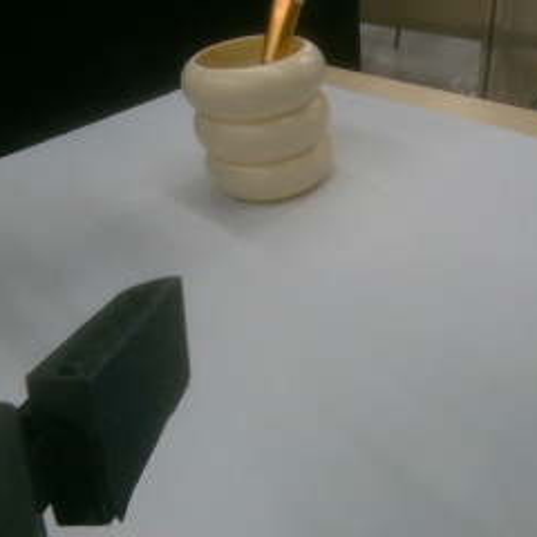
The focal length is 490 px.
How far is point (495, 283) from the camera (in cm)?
28.4
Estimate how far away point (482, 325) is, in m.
0.260
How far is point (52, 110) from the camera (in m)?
0.718
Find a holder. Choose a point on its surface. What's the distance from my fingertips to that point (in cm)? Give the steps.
Where the fingertips would meet: at (364, 296), depth ≈ 11.2 cm
Holder: at (260, 117), depth ≈ 32.9 cm
Forward = object depth - fingertip depth = 32.9 - 11.2 = 21.7 cm
Right of the fingertips ≈ -5.3 cm
Down from the fingertips ≈ -10.8 cm
Distance = sqrt(forward^2 + right^2 + down^2) = sqrt(21.7^2 + (-5.3)^2 + (-10.8)^2) = 24.8 cm
